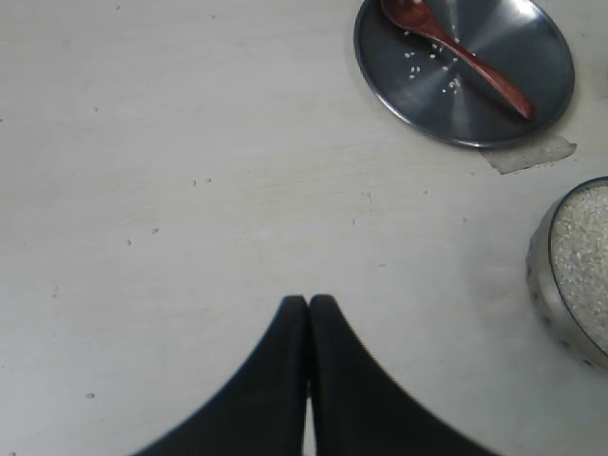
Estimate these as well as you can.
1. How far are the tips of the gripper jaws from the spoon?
403 mm
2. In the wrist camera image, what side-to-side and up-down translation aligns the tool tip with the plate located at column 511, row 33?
right by 201 mm, up by 69 mm
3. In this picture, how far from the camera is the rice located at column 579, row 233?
321 mm
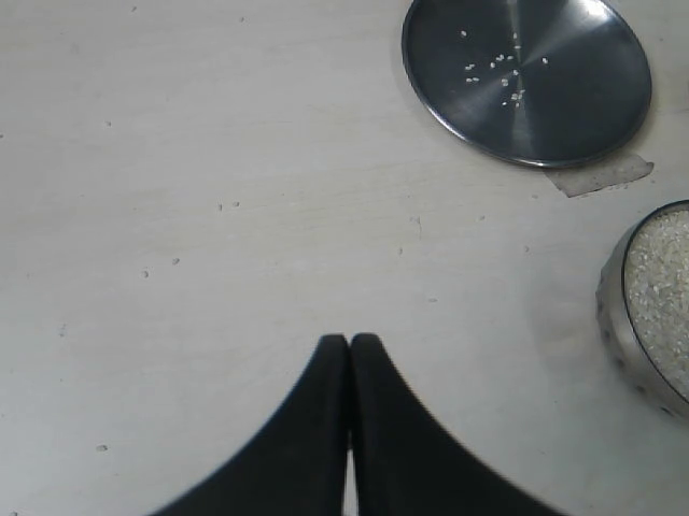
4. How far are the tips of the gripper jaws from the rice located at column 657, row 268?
274 mm
